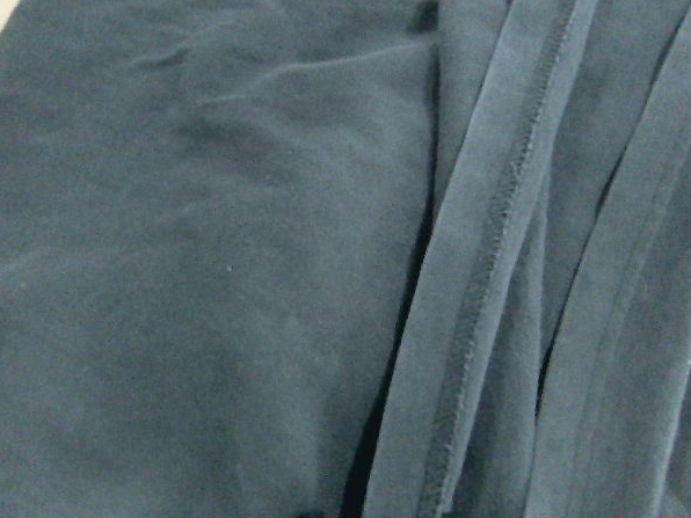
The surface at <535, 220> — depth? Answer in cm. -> 19.0 cm
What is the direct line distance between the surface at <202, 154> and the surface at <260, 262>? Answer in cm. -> 4.8 cm
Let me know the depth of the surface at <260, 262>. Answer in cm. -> 16.4 cm
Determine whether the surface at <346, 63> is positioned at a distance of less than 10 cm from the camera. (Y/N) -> N
